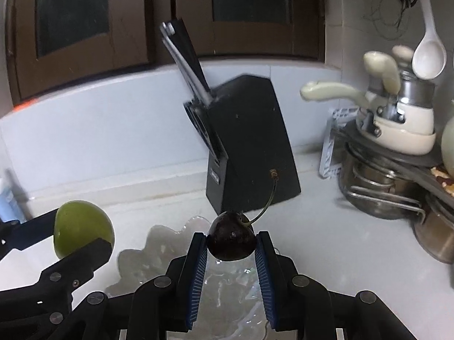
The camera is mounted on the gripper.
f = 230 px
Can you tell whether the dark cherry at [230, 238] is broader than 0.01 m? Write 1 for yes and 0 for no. 1
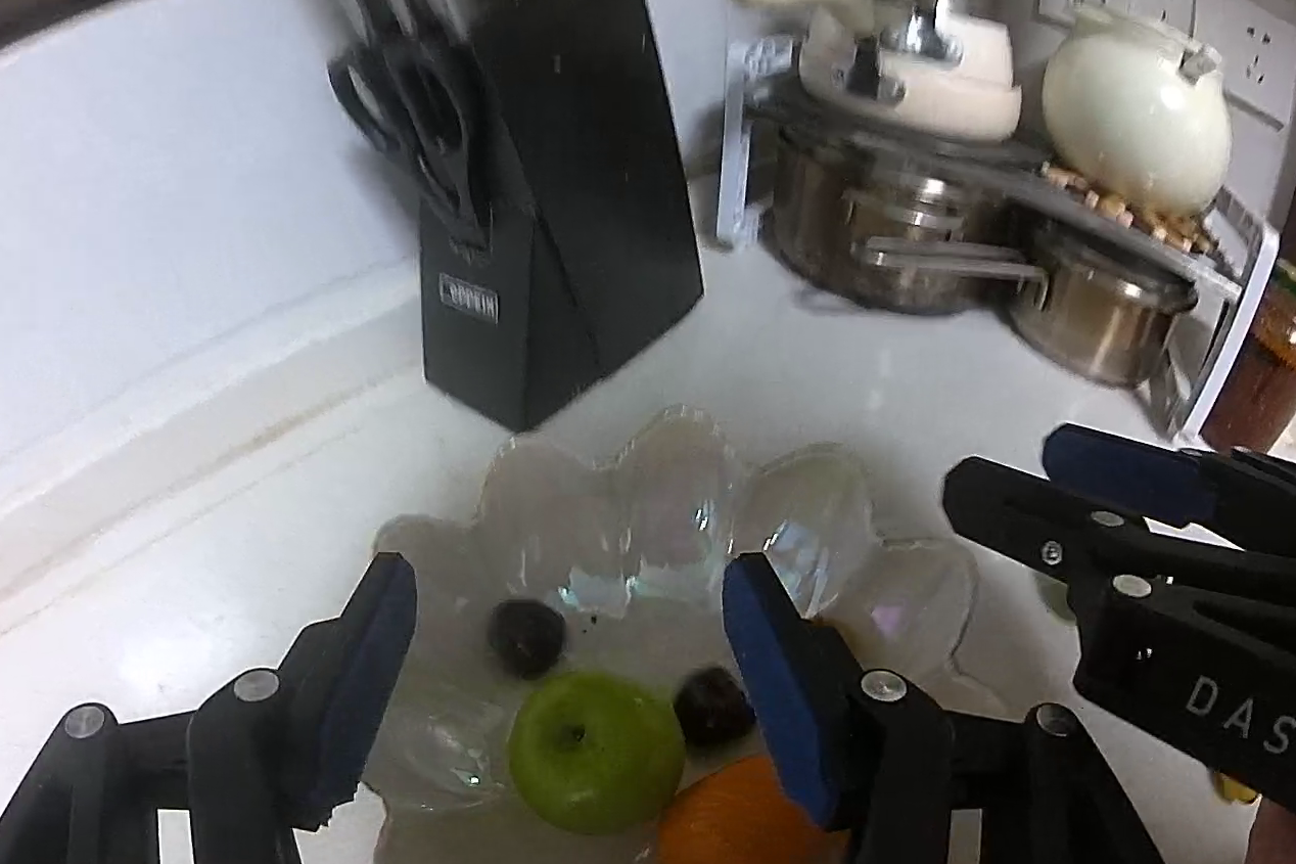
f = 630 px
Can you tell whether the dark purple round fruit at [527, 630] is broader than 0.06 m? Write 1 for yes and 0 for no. 0
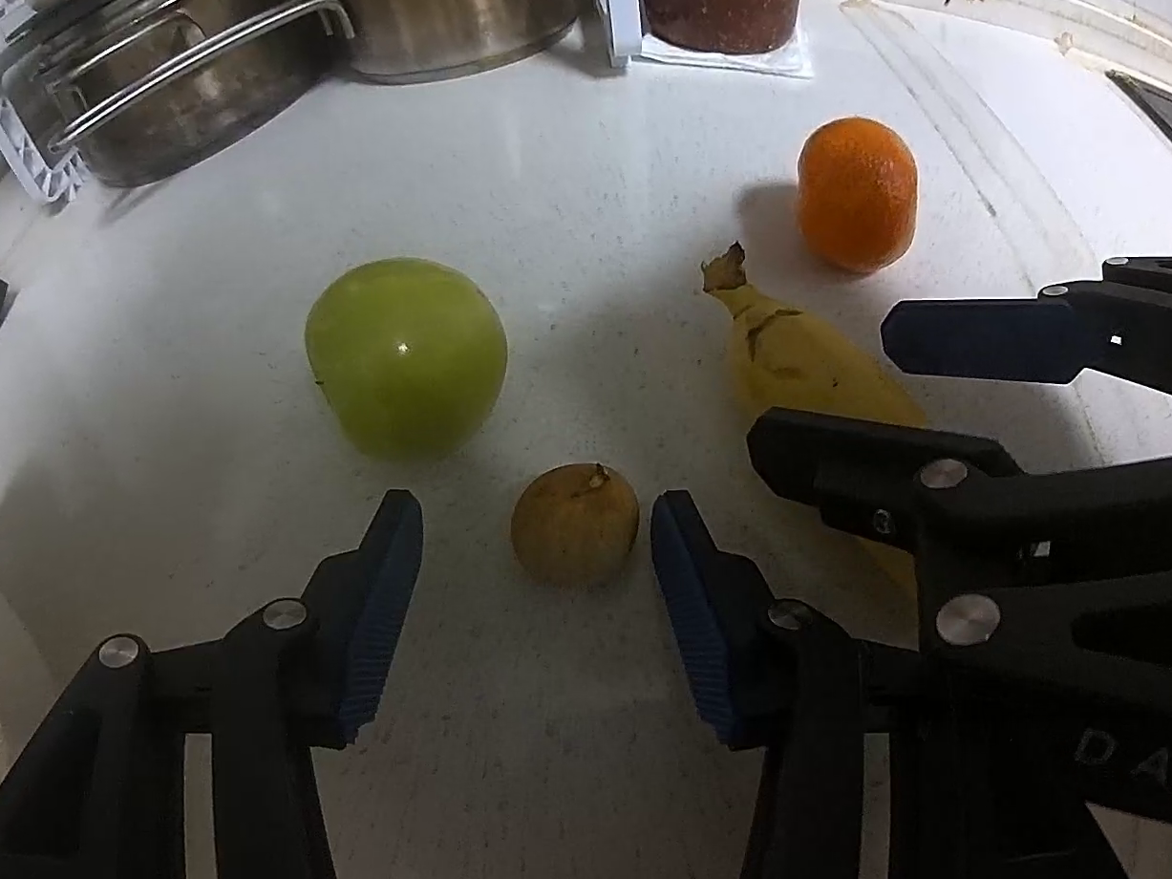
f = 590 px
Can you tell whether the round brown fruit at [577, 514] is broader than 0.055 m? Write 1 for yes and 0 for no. 0
